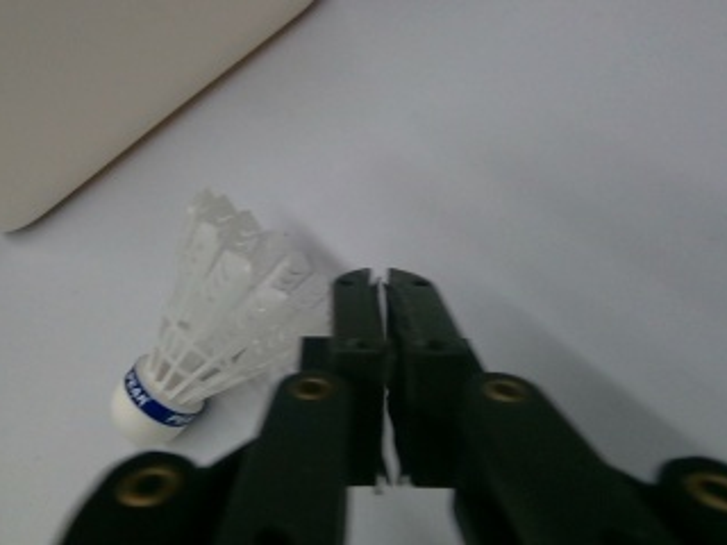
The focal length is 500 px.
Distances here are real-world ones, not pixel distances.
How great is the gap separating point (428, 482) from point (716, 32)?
0.19 metres

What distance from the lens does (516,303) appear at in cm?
15.3

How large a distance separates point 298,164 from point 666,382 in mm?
154

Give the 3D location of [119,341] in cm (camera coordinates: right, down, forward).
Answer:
(-9.9, 2.8, 19.4)

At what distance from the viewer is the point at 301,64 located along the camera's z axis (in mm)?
253

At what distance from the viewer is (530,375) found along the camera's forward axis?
14.1cm

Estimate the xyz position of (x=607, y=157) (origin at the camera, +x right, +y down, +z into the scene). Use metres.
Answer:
(0.081, -0.038, 0.169)

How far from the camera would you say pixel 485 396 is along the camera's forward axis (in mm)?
70

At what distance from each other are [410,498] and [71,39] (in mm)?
221

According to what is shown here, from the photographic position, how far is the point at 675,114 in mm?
170

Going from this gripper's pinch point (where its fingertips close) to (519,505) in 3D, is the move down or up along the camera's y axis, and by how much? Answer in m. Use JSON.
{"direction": "down", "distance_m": 0.018}

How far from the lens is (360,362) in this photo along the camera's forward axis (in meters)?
0.08

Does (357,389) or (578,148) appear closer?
(357,389)

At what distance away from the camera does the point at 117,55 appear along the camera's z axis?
0.22m

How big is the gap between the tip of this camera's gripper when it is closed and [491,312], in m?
0.06

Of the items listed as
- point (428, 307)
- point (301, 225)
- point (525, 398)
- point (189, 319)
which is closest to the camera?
point (525, 398)

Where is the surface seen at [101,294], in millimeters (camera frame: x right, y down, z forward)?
(-117, 10, 212)

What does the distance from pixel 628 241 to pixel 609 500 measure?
0.385 ft

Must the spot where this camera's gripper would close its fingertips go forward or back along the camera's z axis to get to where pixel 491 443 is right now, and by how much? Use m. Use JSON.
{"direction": "back", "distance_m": 0.051}

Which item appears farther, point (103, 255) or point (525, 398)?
point (103, 255)

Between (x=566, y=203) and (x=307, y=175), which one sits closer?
(x=566, y=203)

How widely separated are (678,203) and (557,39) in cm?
9.1

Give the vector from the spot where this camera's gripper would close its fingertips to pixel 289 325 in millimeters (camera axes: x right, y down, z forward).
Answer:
(-21, 8, 23)

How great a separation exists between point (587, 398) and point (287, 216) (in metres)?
0.12

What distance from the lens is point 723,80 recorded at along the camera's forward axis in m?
0.17

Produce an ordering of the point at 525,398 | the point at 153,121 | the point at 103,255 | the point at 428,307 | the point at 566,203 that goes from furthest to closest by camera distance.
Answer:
the point at 153,121, the point at 103,255, the point at 566,203, the point at 428,307, the point at 525,398

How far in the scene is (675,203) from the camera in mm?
154
